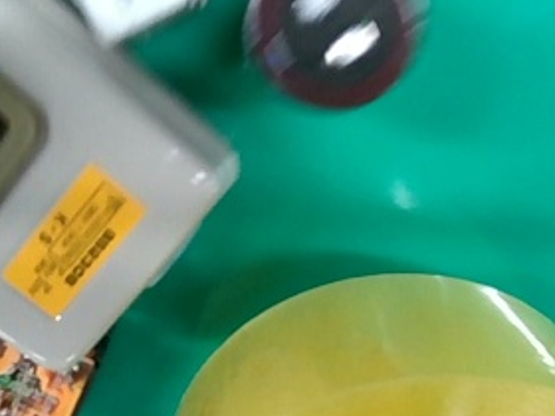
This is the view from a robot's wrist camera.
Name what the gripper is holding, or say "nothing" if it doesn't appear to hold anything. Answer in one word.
Nothing
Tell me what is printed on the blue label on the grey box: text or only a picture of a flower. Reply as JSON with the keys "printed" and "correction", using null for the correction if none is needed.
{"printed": "text", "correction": "The label is orange-yellow, not blue."}
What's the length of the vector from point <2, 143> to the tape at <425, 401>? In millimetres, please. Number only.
88
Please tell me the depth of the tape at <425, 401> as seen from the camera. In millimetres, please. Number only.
120
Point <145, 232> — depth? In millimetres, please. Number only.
149
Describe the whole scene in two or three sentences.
A grey plastic box with a printed label lies at the left on a shiny green surface, with part of a circuit board showing below it. A round, dark red and black object is at the top, and a white object is partly visible at the top left. A translucent yellow, rounded shape fills the lower right.
